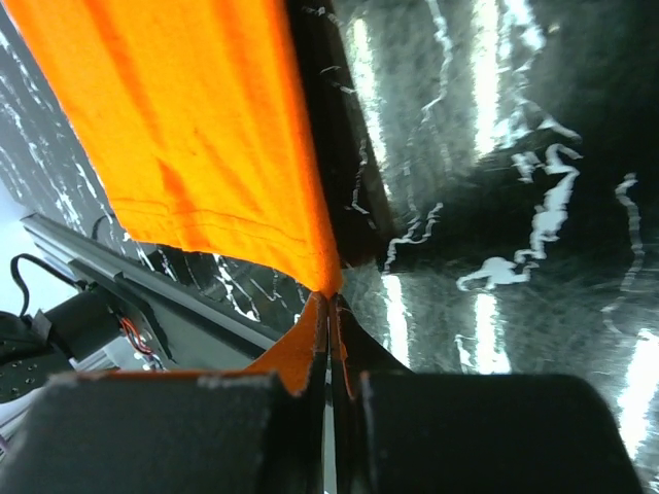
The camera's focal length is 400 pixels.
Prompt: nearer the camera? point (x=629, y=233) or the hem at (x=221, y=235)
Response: In the comparison between point (x=629, y=233) and the hem at (x=221, y=235), the closer to the camera is point (x=629, y=233).

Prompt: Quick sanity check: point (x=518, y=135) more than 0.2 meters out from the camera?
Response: no

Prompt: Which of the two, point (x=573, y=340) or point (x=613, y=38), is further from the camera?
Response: Between point (x=573, y=340) and point (x=613, y=38), the more distant from the lens is point (x=573, y=340).

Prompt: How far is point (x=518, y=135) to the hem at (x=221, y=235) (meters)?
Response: Between point (x=518, y=135) and the hem at (x=221, y=235), the distance is 0.148 meters.

